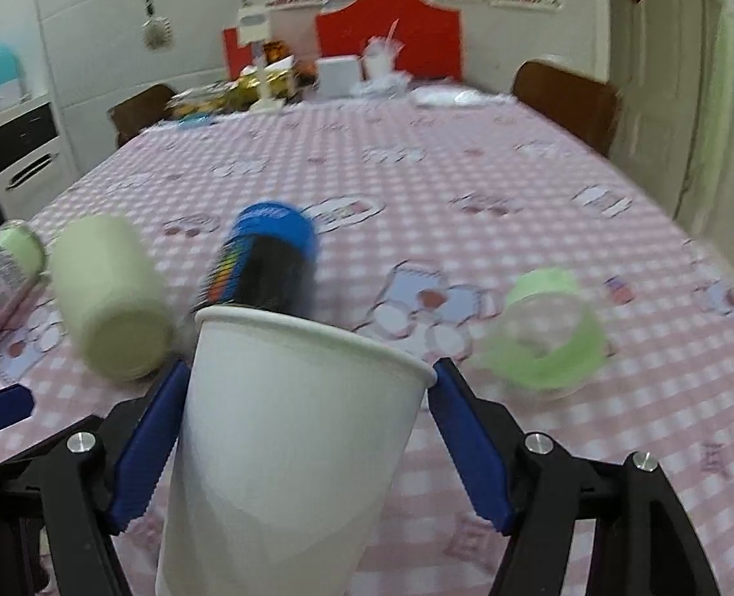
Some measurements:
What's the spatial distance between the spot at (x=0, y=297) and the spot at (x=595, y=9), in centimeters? 172.4 cm.
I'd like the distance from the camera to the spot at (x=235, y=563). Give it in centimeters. 8.1 cm.
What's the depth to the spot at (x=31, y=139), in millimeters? 975 mm.
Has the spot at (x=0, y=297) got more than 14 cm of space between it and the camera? Yes.
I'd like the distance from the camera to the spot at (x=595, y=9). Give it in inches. 38.9 in.
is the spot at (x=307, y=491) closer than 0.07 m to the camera No.
